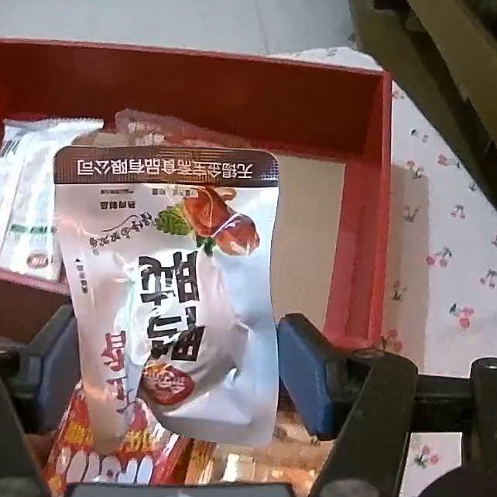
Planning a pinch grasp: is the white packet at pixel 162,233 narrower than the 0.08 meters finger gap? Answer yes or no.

yes

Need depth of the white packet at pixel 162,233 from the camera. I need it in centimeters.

15.0

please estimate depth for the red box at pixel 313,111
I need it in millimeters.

356

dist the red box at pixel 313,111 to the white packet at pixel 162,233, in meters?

0.234

